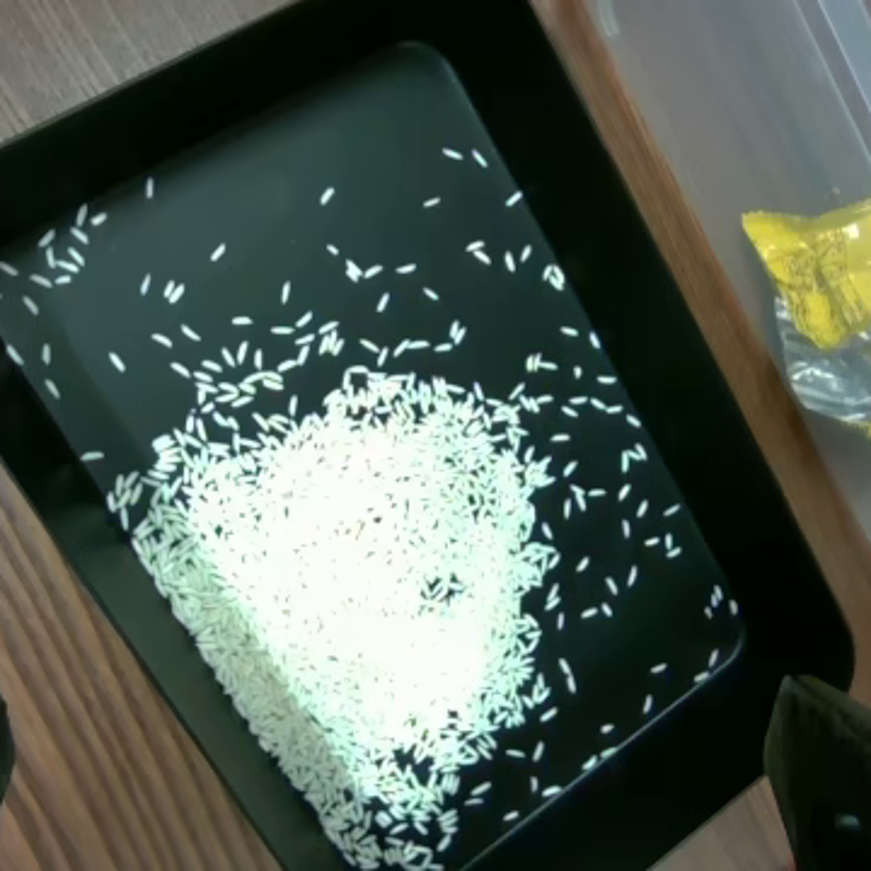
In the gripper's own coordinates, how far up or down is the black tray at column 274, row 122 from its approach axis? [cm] Up by 5.3 cm
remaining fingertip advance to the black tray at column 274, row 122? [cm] 19.0 cm
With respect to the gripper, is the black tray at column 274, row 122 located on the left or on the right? Left
